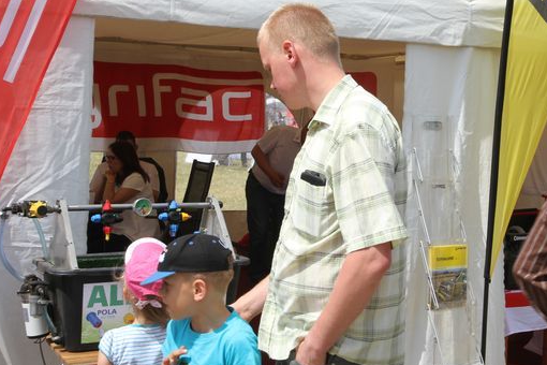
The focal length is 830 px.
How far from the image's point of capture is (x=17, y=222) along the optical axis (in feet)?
12.0

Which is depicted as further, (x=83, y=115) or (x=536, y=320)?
(x=536, y=320)

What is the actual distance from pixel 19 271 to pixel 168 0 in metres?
1.36

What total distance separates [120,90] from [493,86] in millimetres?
4339

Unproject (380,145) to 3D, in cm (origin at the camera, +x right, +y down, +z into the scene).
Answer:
(26, -9, 199)

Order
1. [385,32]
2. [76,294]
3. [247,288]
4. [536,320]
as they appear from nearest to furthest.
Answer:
[76,294], [385,32], [536,320], [247,288]

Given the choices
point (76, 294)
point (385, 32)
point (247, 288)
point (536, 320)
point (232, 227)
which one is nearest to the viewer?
point (76, 294)

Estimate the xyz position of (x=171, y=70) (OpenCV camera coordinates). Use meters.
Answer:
(-0.98, -1.08, 8.02)

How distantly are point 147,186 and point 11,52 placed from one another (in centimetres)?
299

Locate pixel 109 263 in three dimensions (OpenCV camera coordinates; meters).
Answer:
(-0.69, 0.34, 3.59)

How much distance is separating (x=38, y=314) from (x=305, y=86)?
184 cm

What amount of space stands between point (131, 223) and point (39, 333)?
186cm

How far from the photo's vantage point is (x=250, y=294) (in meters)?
2.53

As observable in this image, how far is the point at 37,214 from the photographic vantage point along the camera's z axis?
3431 mm

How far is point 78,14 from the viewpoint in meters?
3.65

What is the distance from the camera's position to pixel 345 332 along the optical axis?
6.66ft

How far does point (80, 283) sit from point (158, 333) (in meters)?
0.84

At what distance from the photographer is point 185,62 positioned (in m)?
8.09

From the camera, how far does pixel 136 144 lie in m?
7.94

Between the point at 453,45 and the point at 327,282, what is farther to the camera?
the point at 453,45

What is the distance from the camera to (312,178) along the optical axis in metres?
2.04

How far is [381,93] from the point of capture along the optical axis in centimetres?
846

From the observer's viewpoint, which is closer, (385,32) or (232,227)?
(385,32)
